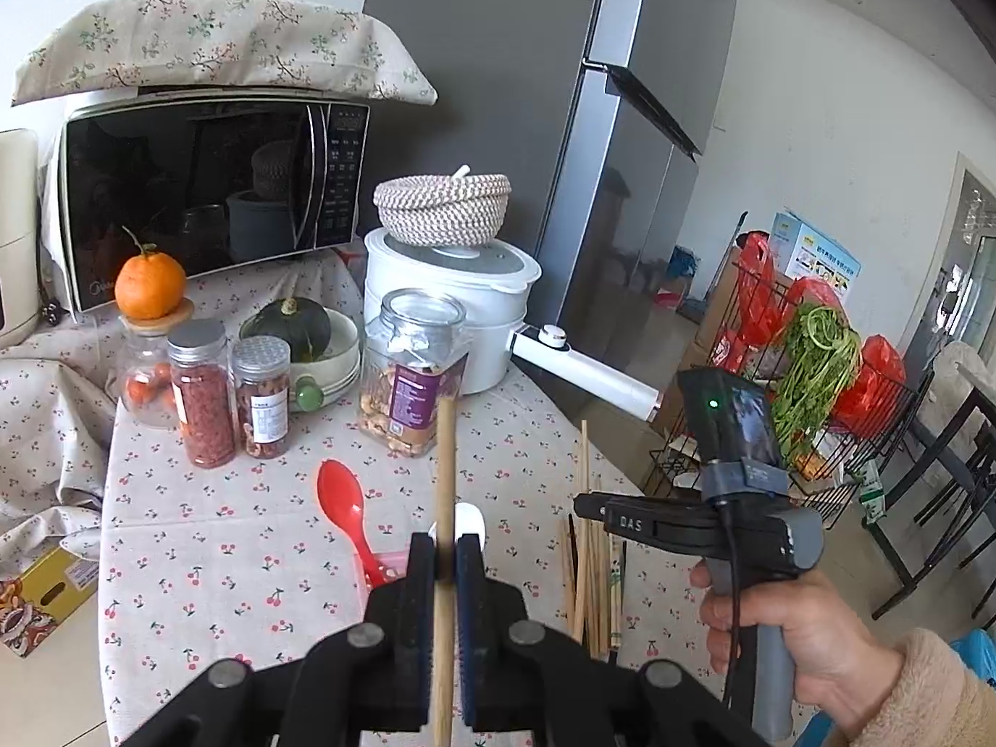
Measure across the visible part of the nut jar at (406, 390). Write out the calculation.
True size ≈ 17.7 cm
Edge pixels: (396, 451), (425, 290)
Apparent size = sqrt((425 - 396)^2 + (451 - 290)^2) = 164 px
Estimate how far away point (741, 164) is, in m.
1.873
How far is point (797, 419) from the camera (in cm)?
40.9
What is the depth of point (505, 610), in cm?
8.8
